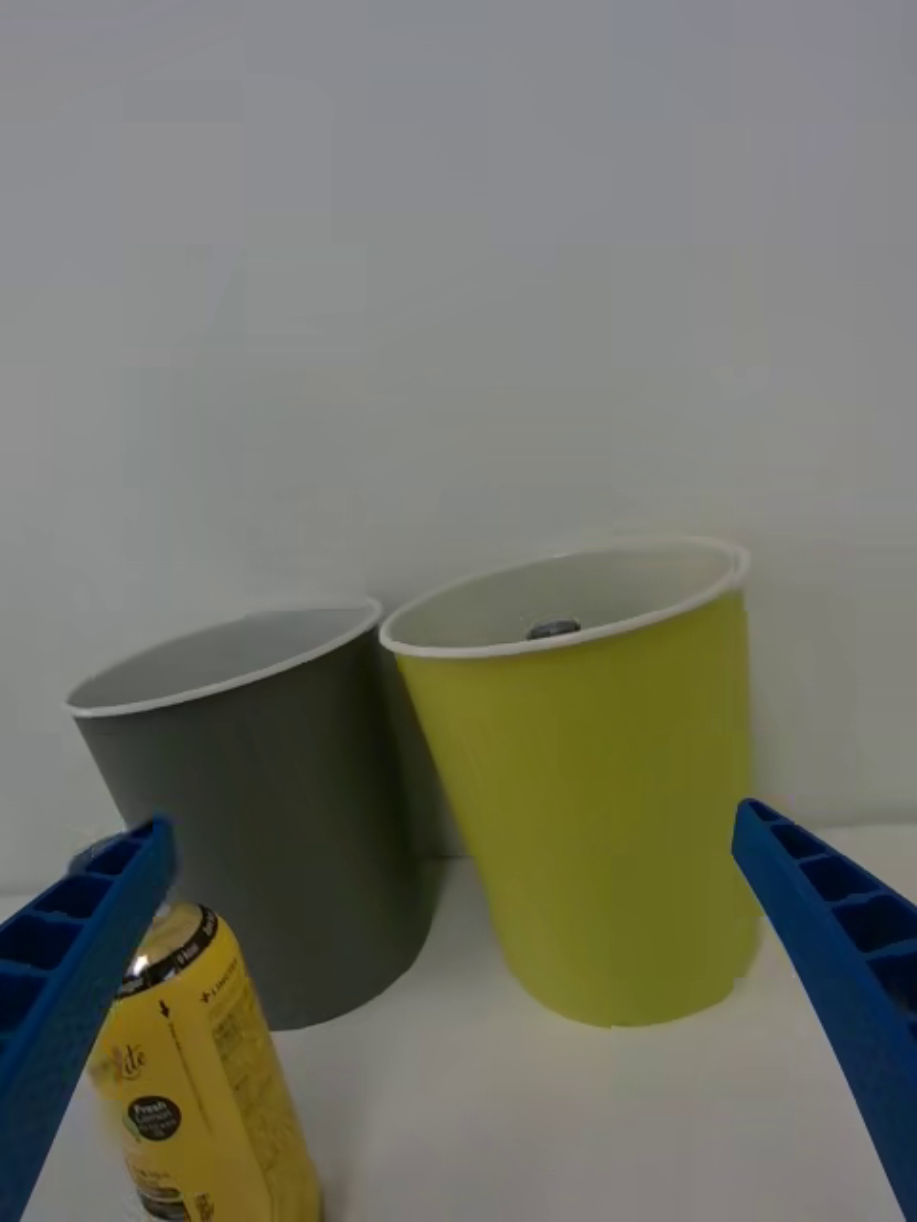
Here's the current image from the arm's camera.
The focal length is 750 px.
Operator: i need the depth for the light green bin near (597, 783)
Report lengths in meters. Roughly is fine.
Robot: 0.35 meters
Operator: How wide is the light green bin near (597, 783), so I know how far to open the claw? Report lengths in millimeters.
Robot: 165 millimeters
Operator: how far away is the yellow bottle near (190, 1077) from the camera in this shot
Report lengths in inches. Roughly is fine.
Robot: 10 inches
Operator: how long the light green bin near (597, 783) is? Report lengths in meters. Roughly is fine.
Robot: 0.28 meters
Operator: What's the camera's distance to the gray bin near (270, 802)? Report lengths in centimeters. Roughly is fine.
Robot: 41 centimeters
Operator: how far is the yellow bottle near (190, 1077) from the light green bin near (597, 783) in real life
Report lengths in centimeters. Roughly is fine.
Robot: 20 centimeters
